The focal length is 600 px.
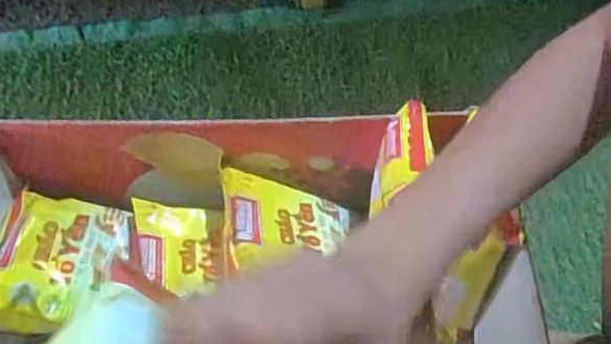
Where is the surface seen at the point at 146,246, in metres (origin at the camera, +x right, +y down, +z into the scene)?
(-0.117, 0.054, 0.453)

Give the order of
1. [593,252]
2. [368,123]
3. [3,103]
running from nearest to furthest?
[368,123], [593,252], [3,103]

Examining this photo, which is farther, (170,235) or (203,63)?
(203,63)

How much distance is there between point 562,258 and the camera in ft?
1.726

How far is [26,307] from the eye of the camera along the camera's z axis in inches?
17.61

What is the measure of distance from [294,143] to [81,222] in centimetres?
17.9

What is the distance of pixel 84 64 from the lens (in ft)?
2.181

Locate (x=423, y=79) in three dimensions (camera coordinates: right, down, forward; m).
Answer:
(0.130, -0.102, 0.650)

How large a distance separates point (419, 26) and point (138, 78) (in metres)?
0.321

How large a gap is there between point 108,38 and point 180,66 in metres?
0.101

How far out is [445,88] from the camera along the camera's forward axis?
0.651 metres

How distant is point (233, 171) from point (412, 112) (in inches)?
5.64

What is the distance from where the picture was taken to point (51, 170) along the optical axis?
19.40 inches

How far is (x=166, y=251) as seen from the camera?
0.450 m

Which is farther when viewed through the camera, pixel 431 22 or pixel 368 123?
pixel 431 22

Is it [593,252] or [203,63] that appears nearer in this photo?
[593,252]

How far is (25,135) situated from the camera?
465mm

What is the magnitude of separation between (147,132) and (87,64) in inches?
10.10

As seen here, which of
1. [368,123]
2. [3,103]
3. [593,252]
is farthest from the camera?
[3,103]

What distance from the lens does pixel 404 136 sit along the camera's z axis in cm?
41.8

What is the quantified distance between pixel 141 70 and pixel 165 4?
104 millimetres

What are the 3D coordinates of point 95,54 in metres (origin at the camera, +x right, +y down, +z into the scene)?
(-0.231, -0.131, 0.675)

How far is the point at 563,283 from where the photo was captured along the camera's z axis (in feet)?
1.686
